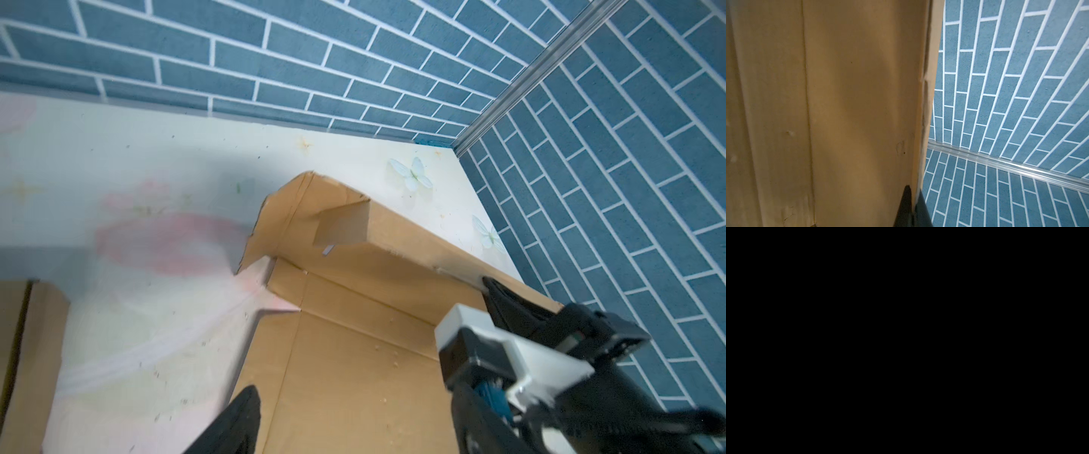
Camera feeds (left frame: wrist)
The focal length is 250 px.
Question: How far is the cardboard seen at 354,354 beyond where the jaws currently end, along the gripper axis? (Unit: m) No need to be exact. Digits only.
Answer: 0.18

